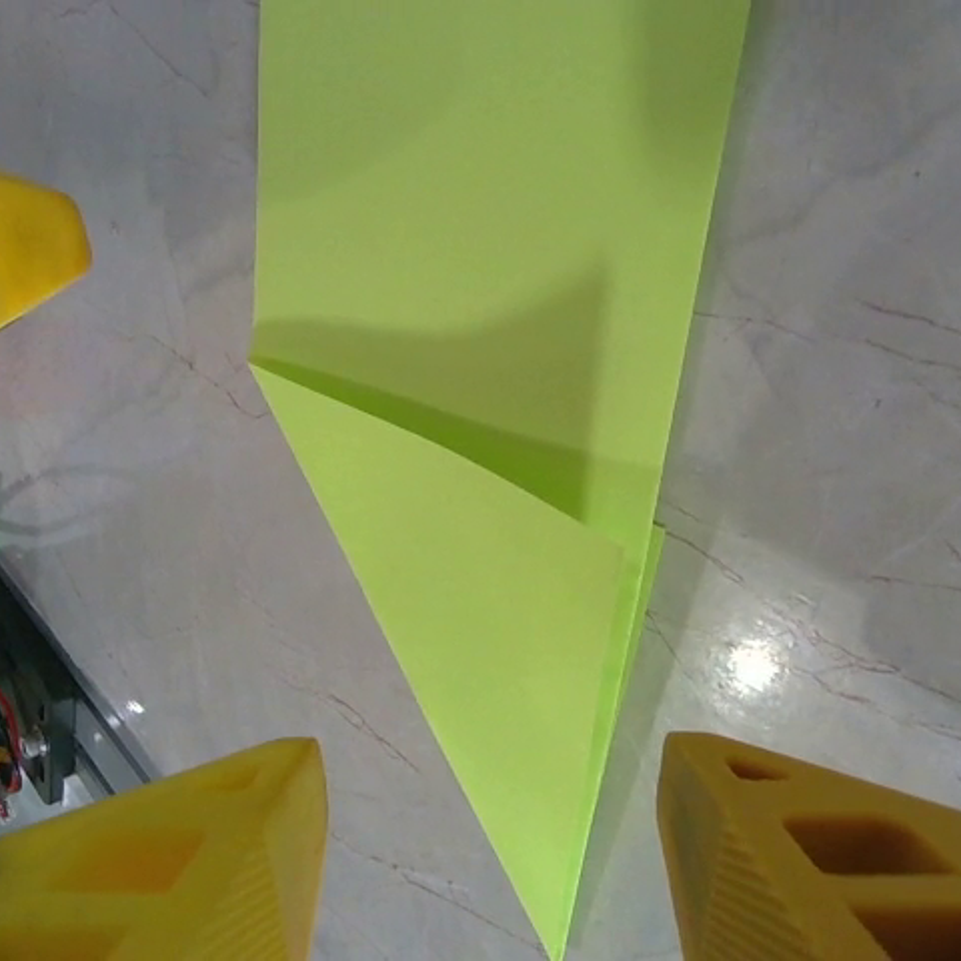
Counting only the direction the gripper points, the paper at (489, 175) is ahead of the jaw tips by 7.1 centimetres.
